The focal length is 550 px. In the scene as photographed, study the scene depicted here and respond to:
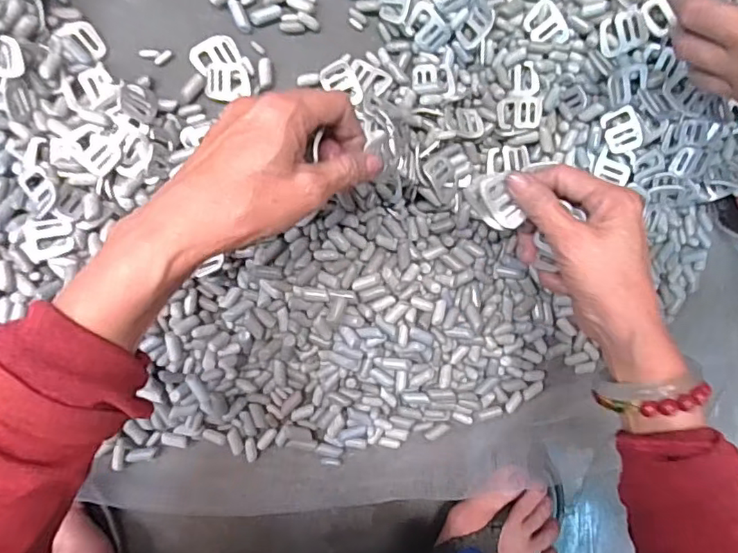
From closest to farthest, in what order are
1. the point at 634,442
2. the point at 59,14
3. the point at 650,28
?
1. the point at 634,442
2. the point at 650,28
3. the point at 59,14

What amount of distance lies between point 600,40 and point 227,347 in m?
0.354

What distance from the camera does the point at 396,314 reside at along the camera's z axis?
412 mm

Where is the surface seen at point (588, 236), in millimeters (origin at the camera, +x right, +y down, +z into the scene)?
(121, -22, 291)

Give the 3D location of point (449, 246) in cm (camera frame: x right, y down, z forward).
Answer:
(6.4, -2.4, 42.5)

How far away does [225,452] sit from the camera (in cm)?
44.6

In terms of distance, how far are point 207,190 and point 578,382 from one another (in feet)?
1.096

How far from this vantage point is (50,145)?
40.7cm

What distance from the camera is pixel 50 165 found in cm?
40.2

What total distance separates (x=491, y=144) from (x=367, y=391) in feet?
0.704

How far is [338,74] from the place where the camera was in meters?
0.421

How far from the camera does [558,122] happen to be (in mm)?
404

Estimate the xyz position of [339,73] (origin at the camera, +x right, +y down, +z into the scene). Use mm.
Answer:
(-20, -153, 421)

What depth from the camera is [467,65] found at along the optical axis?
0.419 metres

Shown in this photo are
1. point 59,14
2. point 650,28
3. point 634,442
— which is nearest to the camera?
point 634,442

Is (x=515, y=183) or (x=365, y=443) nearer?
(x=515, y=183)

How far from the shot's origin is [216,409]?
1.420 feet

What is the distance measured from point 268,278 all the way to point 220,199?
159 millimetres

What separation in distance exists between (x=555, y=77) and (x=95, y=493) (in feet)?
1.498

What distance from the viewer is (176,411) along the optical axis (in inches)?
17.08

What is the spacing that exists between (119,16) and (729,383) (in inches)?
22.34

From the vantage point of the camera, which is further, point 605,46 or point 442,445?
point 442,445
